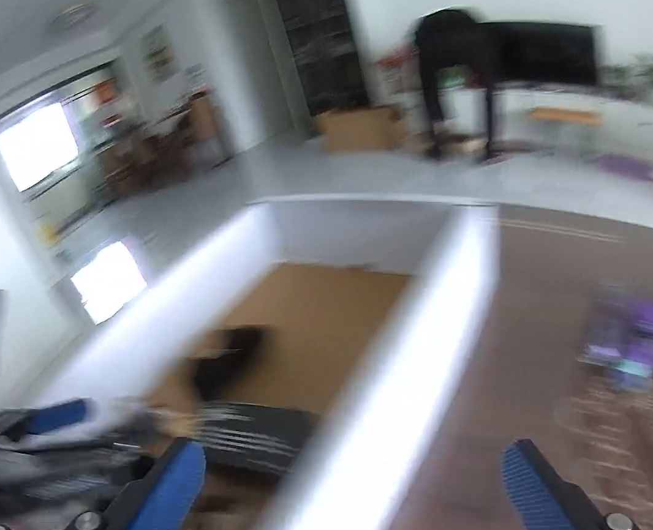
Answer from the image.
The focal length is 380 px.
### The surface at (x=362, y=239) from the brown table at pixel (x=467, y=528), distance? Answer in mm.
About 357 mm

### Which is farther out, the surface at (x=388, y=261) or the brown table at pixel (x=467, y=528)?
The surface at (x=388, y=261)

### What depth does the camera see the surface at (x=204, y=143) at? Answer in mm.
About 3960 mm

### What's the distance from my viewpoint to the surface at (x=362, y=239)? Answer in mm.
About 479 mm

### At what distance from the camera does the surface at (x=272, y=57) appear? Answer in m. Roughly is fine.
About 3.88 m

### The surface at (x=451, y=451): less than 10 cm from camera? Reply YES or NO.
NO

